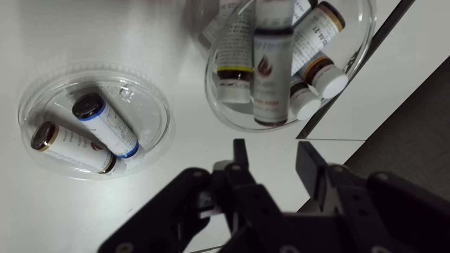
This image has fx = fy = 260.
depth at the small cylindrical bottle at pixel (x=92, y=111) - 18.9 cm
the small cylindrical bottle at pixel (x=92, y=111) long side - 6.6 cm
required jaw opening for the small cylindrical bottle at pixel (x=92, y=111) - 2.3 cm
